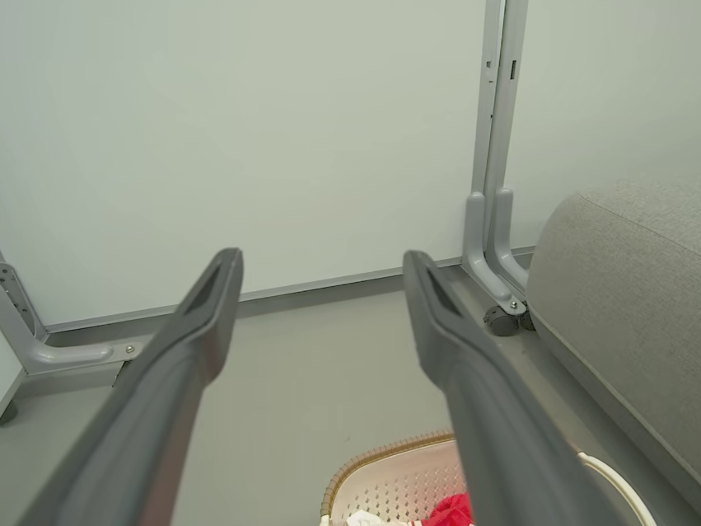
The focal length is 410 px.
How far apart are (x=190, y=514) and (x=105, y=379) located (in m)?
0.329

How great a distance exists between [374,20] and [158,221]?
0.536 meters

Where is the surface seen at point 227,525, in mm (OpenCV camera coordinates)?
(-167, 359, 546)

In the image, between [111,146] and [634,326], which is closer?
[634,326]

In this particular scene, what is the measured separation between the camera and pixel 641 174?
0.633 m

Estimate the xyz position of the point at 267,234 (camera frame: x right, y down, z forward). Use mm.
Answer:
(-170, -59, 811)

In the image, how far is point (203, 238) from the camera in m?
0.780

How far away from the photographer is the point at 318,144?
2.457ft

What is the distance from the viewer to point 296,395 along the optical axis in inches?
28.74

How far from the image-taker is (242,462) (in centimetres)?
62.3

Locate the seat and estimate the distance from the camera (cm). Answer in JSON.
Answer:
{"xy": [697, 303], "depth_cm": 45.5}

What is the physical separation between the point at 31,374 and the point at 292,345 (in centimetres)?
49.0

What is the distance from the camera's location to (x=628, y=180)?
613 millimetres

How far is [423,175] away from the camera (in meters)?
0.837

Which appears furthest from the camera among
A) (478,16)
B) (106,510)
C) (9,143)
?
(478,16)

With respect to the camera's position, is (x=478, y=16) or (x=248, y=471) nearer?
(x=248, y=471)

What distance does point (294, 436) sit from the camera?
66.2 centimetres

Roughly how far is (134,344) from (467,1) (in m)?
0.874
